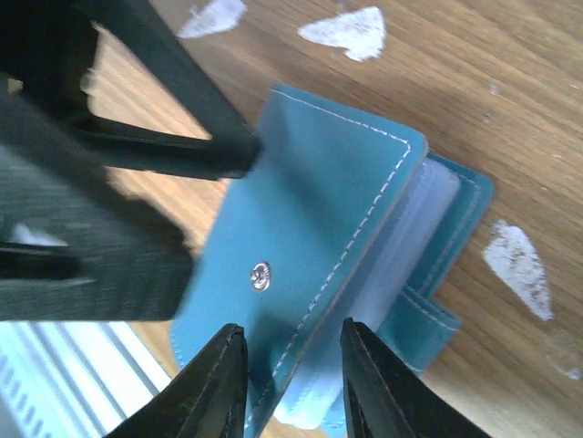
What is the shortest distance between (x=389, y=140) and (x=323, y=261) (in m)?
0.035

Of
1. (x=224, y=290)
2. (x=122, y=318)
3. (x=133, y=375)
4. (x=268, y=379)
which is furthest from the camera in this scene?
(x=133, y=375)

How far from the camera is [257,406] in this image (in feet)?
0.290

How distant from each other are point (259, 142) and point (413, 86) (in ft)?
0.183

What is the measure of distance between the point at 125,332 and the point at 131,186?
3.06 inches

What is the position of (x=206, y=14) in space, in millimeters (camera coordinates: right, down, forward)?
(-39, -92, 158)

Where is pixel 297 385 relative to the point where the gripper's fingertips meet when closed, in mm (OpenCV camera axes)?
(1, 15, 7)

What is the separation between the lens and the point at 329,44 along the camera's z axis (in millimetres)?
131

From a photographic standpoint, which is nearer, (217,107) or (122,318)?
(122,318)

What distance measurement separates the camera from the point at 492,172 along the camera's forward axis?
0.107 metres

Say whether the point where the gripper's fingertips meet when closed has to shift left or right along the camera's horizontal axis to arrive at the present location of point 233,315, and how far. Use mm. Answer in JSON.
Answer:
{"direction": "left", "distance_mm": 18}

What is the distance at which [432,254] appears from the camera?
110mm

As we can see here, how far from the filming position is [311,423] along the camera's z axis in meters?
0.109

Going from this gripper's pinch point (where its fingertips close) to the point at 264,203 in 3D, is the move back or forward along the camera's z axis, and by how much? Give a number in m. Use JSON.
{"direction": "forward", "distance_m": 0.018}

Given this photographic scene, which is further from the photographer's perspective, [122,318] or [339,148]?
[339,148]

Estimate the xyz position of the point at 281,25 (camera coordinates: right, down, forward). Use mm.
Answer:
(-4, -77, 141)

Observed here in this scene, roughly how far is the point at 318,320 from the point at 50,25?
105 mm

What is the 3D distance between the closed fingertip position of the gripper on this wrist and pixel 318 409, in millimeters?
27

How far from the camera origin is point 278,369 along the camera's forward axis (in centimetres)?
8.8

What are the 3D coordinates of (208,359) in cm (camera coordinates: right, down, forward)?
(-1.7, 2.8, 7.2)

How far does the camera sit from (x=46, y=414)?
0.224 metres

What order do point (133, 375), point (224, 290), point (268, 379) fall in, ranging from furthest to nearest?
point (133, 375), point (224, 290), point (268, 379)

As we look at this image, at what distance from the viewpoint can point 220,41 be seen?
0.155m

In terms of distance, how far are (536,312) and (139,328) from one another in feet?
0.567

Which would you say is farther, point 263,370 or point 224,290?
point 224,290

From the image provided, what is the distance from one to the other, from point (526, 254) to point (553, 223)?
0.011 metres

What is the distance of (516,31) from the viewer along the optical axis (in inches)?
4.08
